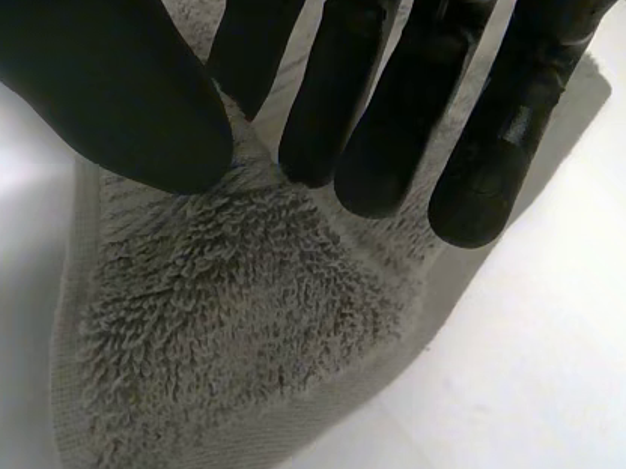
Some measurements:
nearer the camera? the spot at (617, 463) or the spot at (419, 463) spot at (419, 463)
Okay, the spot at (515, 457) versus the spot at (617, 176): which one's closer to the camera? spot at (515, 457)
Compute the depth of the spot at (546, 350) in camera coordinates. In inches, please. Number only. 10.5
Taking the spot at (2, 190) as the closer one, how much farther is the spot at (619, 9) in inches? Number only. 15.2
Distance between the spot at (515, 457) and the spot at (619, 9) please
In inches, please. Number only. 18.6
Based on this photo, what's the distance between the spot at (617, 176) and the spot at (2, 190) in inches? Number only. 14.4
